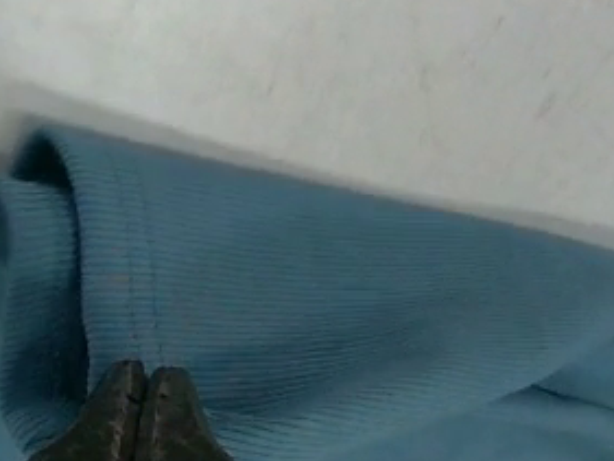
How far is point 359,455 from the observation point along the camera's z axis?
0.260 metres

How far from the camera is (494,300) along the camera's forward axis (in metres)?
0.245

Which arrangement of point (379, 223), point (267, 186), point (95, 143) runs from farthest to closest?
point (379, 223) → point (267, 186) → point (95, 143)

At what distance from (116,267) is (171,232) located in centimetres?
1.8

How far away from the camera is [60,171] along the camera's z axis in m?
0.180

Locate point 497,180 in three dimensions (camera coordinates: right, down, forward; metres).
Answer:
(0.053, -0.014, 0.255)

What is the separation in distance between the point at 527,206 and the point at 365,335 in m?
0.078

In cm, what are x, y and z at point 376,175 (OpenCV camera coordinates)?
(1.8, -1.4, 23.1)

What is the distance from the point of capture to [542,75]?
247 millimetres

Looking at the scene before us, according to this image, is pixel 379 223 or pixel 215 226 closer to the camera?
pixel 215 226

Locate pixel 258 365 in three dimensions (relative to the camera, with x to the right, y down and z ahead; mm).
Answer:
(-11, 31, 195)

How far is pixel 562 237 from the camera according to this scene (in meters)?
0.275

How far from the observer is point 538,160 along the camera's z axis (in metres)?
0.260

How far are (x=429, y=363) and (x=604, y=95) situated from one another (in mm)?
99

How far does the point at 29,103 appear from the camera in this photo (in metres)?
0.174

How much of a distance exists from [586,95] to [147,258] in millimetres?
145

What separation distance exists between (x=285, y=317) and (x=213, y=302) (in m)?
0.021

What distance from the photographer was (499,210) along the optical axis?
0.261 metres

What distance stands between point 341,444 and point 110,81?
10.0 cm

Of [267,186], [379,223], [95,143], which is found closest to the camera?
[95,143]

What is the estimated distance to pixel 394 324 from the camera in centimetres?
22.3

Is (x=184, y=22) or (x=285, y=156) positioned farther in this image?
(x=285, y=156)

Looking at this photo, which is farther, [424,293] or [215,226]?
[424,293]
